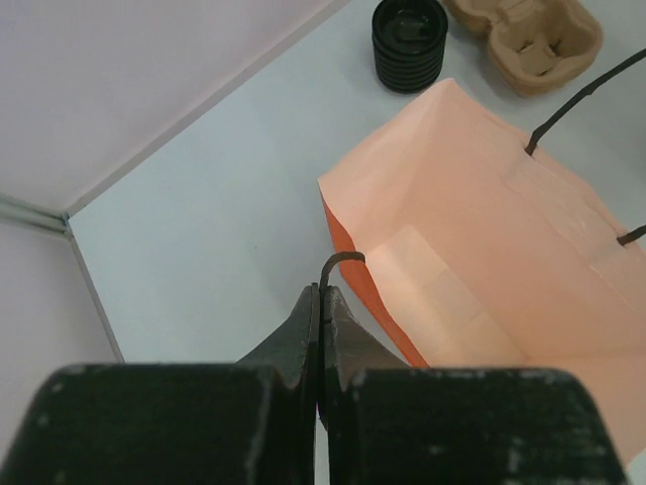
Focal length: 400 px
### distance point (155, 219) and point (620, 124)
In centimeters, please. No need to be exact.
64 cm

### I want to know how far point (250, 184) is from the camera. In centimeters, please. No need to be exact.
58 cm

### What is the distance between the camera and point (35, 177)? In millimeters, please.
587 mm

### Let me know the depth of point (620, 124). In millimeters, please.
467 mm

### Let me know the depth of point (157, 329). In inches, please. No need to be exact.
22 in

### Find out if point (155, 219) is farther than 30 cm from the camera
yes

